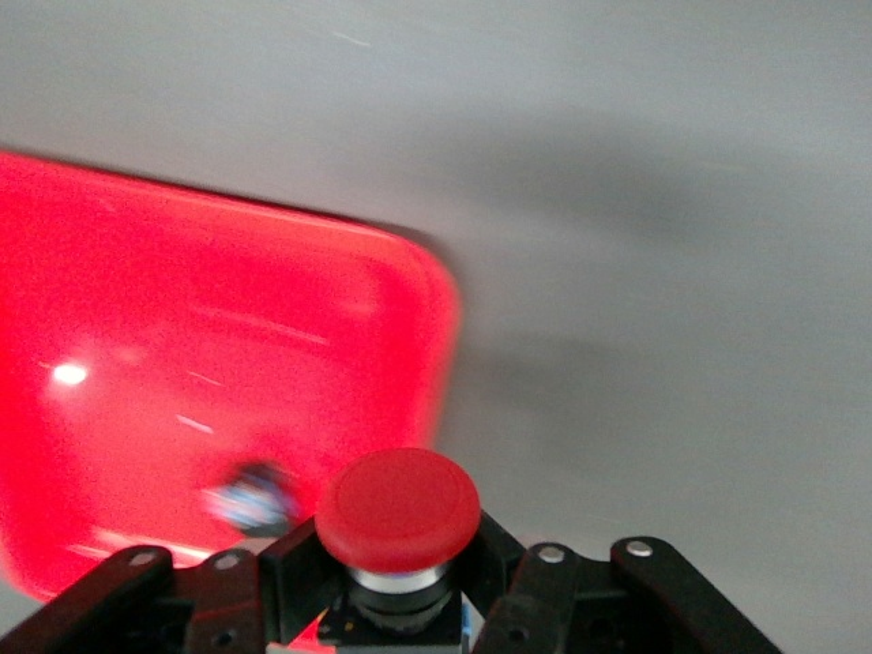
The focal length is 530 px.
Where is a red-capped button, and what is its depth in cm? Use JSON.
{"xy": [401, 511], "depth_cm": 11.3}
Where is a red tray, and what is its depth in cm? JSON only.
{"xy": [192, 334], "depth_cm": 29.1}
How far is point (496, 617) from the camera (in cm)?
8.9
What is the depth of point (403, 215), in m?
0.249
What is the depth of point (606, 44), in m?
0.209
